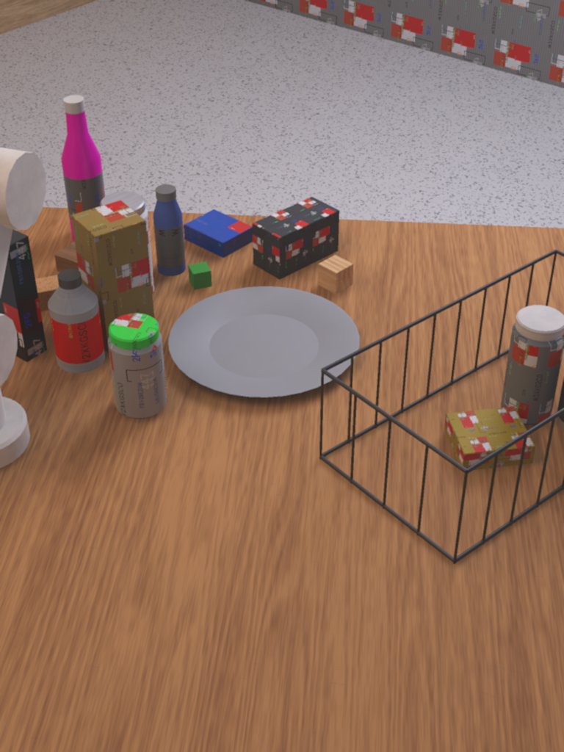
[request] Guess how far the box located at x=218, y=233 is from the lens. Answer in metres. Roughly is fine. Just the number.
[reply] 1.7
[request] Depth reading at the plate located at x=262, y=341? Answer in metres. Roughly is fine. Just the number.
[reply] 1.5
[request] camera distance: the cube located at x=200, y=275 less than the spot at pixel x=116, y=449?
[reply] no
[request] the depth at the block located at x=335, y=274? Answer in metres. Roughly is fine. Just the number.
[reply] 1.6
